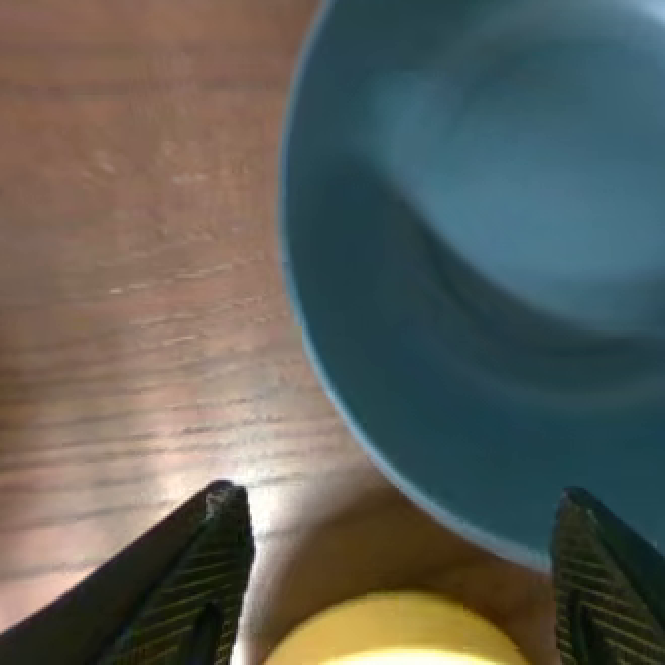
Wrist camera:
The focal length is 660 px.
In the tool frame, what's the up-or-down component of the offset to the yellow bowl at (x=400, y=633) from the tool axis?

down 91 mm

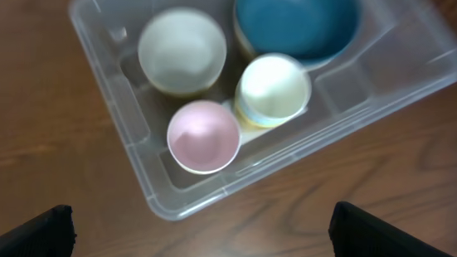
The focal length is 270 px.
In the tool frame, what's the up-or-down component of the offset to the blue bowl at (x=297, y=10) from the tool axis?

up 45 mm

